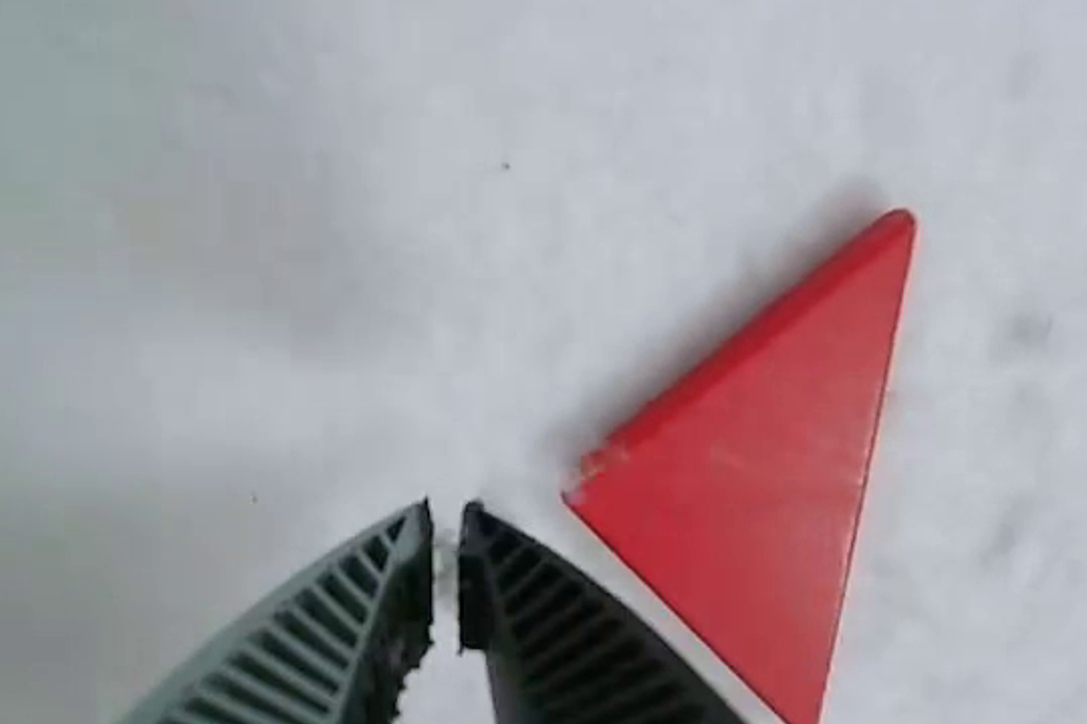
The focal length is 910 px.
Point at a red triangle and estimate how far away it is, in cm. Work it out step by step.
Pixel: (722, 495)
Opposite edges: (620, 429), (865, 477)
Span in the image = sqrt((865 - 620)**2 + (477 - 429)**2) = 250 px
Real span ~ 4.1 cm
Depth = focal length * real span / span in the image = 910 * 4.1 / 250 = 14.9 cm
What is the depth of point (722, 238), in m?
0.140
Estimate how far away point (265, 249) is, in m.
0.143
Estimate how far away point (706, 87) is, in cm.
13.2
